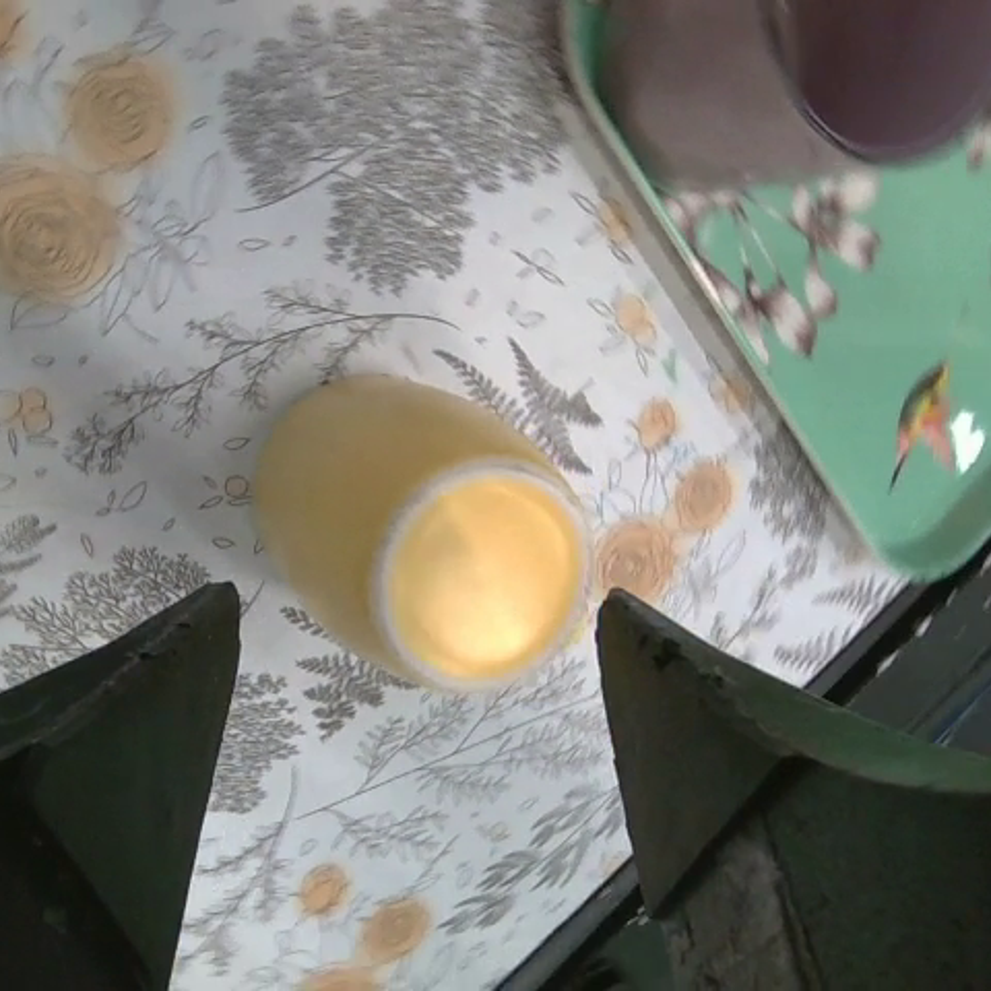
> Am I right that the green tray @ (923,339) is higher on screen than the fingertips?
Yes.
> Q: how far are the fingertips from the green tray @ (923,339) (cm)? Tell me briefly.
I estimate 30.4 centimetres.
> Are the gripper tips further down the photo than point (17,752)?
No.
